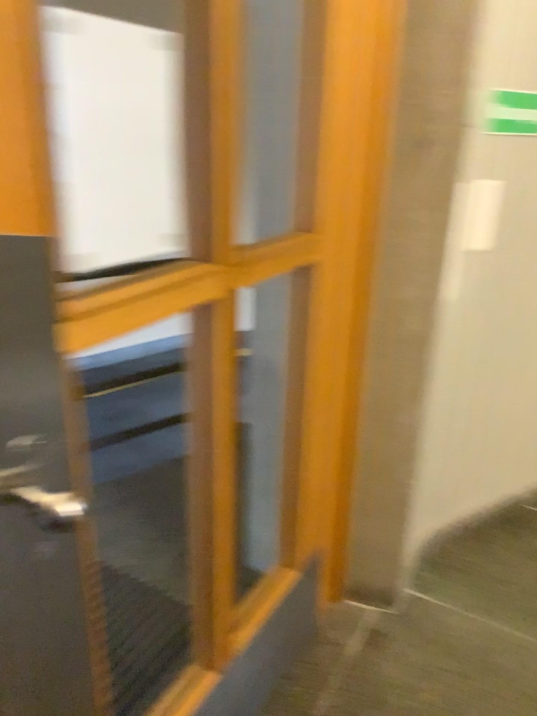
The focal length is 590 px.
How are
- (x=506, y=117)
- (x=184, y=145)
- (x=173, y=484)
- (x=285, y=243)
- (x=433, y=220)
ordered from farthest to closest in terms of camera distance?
1. (x=173, y=484)
2. (x=506, y=117)
3. (x=433, y=220)
4. (x=285, y=243)
5. (x=184, y=145)

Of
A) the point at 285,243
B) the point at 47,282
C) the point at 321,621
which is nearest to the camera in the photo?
the point at 47,282

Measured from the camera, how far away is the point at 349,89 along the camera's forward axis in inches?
51.1

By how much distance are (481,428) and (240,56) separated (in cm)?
157

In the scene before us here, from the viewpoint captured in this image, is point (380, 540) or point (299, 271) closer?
point (299, 271)

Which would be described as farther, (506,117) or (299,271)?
(506,117)

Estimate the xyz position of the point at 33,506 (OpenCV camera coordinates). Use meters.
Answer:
(-0.29, 0.19, 0.73)

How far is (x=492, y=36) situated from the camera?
5.36ft

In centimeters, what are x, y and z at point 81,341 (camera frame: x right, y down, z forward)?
(-23, -1, 74)

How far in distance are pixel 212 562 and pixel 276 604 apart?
41cm

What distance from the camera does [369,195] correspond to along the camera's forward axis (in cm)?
149

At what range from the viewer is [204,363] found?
1045 mm

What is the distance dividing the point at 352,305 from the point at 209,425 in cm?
65

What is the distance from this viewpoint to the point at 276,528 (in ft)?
6.17

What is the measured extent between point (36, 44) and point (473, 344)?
5.65 feet

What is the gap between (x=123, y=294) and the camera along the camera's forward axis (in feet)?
2.64

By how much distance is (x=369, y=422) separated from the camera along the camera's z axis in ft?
5.55

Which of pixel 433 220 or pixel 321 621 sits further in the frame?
pixel 321 621

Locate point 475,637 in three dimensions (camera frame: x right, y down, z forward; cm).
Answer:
(63, 87, 180)

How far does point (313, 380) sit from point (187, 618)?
90 centimetres

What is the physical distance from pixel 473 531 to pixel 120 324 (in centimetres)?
195

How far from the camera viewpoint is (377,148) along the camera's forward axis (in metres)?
1.44

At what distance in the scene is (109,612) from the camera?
183 cm
